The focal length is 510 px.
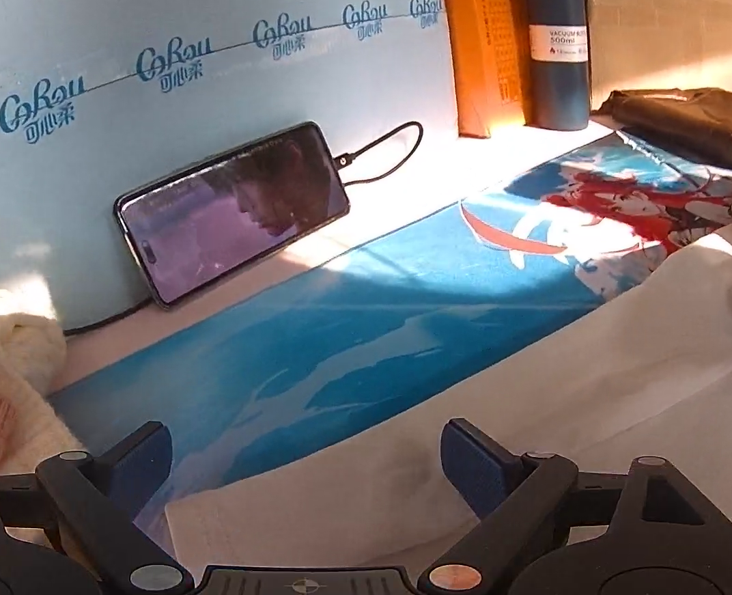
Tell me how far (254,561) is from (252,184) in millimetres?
252

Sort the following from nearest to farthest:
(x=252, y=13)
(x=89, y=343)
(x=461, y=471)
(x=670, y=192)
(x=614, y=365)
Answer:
(x=461, y=471) → (x=614, y=365) → (x=89, y=343) → (x=252, y=13) → (x=670, y=192)

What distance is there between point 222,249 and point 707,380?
286mm

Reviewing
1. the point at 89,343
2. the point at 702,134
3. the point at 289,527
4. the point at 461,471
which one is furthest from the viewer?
the point at 702,134

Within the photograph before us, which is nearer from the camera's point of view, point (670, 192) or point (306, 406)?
point (306, 406)

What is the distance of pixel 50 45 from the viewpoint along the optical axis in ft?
0.724

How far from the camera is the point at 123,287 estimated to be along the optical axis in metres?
0.299

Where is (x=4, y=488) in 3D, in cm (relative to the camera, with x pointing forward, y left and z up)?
(7.1, 6.5, -3.5)

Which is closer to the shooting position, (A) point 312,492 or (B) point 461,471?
(B) point 461,471

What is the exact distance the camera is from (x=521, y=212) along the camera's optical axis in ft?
1.164

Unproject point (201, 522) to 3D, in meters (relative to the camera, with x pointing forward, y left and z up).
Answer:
(0.160, 0.056, -0.079)

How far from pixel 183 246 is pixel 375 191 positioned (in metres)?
0.183

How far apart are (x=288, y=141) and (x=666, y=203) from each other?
292 mm

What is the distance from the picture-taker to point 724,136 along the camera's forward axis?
38.6cm

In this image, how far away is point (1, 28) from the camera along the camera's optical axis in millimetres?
196

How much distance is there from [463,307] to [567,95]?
385 millimetres

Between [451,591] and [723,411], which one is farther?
[723,411]

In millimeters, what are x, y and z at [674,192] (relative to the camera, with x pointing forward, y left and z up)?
(354, -253, 84)

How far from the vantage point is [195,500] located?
0.168 meters

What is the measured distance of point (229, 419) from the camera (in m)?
0.211

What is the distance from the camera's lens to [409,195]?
0.409 metres

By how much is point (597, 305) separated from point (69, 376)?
0.290 meters

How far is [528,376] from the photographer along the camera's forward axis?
204 mm
